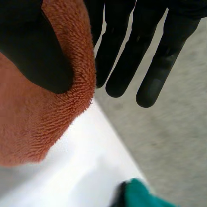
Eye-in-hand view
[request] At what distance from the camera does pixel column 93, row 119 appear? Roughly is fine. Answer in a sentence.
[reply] Seen from the camera, pixel column 93, row 119 lies at a depth of 61 cm.
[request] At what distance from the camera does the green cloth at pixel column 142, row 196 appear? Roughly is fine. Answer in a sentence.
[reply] Seen from the camera, the green cloth at pixel column 142, row 196 lies at a depth of 36 cm.
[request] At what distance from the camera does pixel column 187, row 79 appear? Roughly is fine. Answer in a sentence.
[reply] Seen from the camera, pixel column 187, row 79 lies at a depth of 63 cm.
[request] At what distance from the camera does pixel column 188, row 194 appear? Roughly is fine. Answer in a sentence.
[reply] Seen from the camera, pixel column 188, row 194 lies at a depth of 65 cm.
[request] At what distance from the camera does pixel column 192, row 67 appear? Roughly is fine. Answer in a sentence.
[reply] Seen from the camera, pixel column 192, row 67 lies at a depth of 62 cm.
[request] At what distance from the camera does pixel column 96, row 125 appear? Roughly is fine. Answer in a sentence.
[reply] Seen from the camera, pixel column 96, row 125 lies at a depth of 60 cm.
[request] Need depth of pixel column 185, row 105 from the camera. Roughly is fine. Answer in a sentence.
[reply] The range from the camera to pixel column 185, row 105 is 63 cm.
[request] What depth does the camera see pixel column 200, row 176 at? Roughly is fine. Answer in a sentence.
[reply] Judging by eye, pixel column 200, row 176 is 64 cm from the camera.
